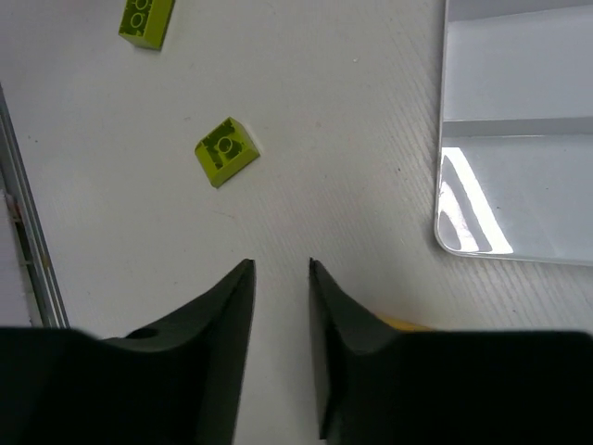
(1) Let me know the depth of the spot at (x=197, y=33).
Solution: 31.9 centimeters
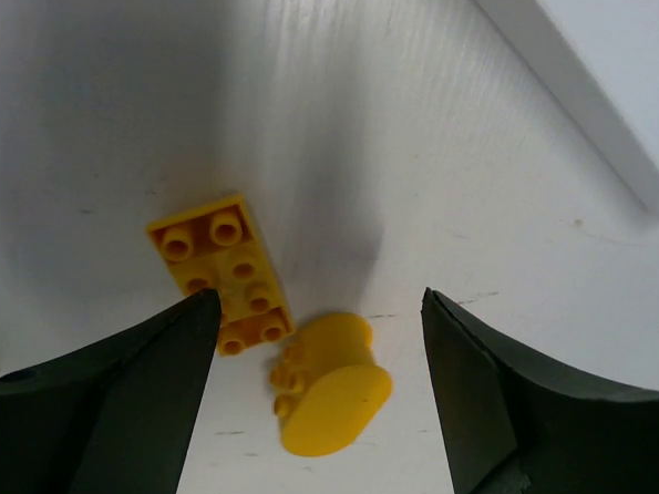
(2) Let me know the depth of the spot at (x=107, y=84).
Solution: 12.7 centimeters
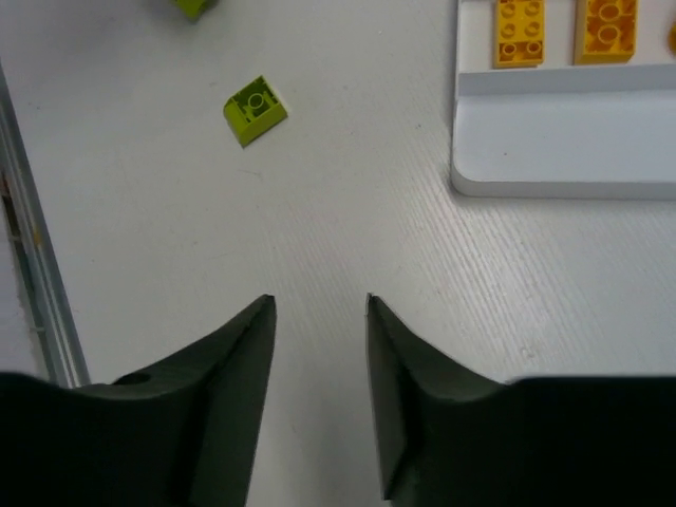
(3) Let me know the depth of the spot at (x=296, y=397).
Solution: 31.2 centimeters
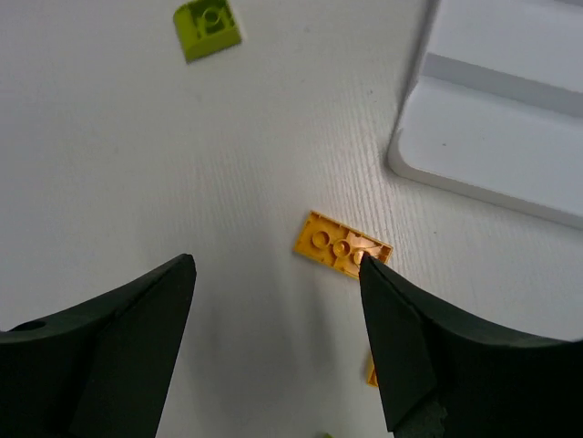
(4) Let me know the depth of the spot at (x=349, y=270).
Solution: 26.2 centimeters
